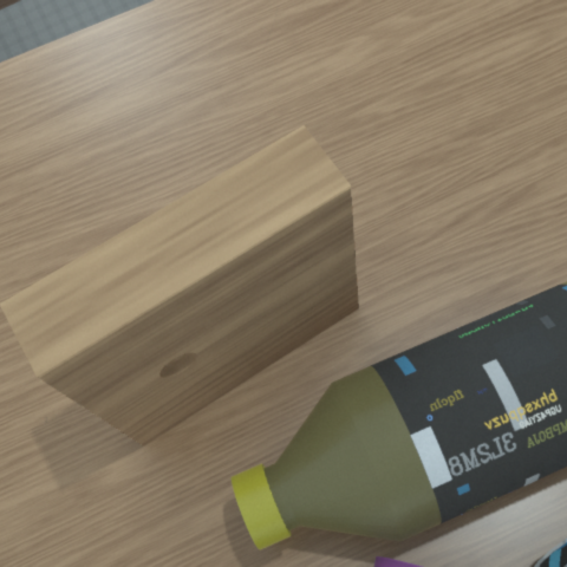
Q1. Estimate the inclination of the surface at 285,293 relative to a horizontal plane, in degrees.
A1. 90 degrees

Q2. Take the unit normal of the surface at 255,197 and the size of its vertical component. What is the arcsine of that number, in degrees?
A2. 90 degrees

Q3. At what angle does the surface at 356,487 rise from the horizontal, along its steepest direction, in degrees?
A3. 39 degrees

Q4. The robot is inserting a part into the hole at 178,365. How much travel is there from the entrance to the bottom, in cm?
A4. 0.5 cm

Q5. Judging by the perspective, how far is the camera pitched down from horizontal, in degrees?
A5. 67 degrees

